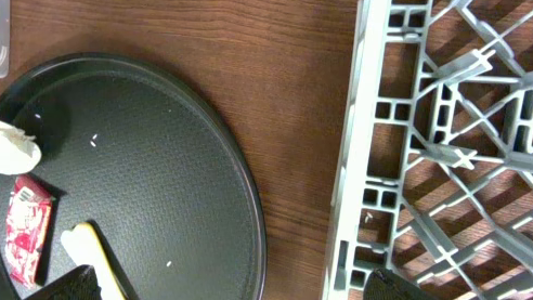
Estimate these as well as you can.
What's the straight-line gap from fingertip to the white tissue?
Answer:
Around 34.9cm to the white tissue.
